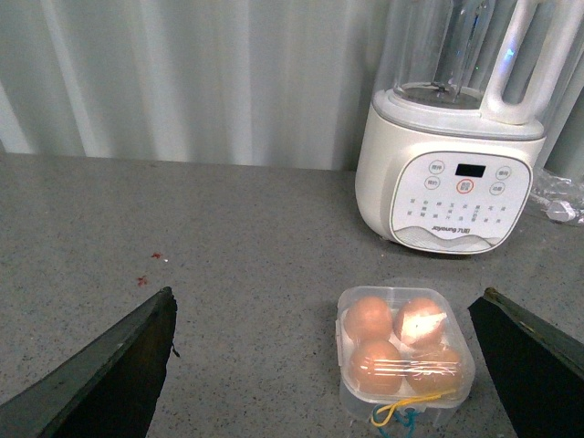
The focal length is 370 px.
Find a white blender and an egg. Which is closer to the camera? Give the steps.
White blender: pixel (454, 137), depth ≈ 38.9 cm
Egg: pixel (418, 326), depth ≈ 31.2 cm
Comparison: 31.2 < 38.9
Closer: egg
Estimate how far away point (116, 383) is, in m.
0.071
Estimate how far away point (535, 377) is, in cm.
7.8
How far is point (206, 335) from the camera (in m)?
0.353
